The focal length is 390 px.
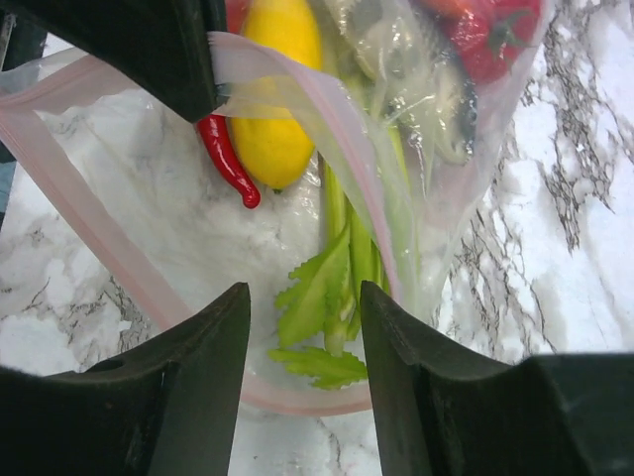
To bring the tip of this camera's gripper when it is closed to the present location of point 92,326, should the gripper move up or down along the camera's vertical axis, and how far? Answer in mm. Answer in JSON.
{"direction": "down", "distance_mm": 29}

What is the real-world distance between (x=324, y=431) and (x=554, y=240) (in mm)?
215

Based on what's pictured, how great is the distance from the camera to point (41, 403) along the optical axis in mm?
43

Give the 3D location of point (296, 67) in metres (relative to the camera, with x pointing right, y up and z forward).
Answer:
(-0.006, 0.046, 0.105)

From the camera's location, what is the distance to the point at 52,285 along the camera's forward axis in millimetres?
216

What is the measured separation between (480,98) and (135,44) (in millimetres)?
273

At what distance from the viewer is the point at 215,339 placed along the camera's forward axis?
0.099 meters

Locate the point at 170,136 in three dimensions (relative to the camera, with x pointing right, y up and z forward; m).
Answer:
(-0.096, 0.067, 0.250)

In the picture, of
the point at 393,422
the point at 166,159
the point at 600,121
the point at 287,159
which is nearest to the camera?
the point at 393,422

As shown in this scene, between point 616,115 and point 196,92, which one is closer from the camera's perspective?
point 196,92

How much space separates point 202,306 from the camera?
22.9 cm

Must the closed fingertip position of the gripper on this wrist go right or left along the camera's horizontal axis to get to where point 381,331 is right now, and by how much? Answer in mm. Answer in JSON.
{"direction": "right", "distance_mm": 22}

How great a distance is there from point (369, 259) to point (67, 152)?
0.638ft

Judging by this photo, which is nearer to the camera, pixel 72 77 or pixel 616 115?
pixel 72 77

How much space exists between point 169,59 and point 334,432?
0.685ft

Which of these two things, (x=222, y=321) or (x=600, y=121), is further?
(x=600, y=121)

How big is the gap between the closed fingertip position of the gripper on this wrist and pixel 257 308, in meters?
0.094

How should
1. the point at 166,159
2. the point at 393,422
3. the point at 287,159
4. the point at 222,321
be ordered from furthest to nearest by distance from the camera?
the point at 166,159, the point at 287,159, the point at 222,321, the point at 393,422

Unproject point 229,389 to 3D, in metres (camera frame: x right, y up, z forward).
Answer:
(-0.026, -0.043, 0.113)

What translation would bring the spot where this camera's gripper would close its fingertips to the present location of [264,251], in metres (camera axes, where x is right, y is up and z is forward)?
(-0.029, 0.013, 0.095)

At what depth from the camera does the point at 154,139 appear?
0.247m

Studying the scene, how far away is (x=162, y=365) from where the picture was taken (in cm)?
7.4

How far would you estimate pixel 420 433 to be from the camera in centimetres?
6.1

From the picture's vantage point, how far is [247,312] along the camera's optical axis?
142mm

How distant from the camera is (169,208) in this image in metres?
0.239

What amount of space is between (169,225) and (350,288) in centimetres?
11.5

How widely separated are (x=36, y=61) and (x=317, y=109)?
0.231 m
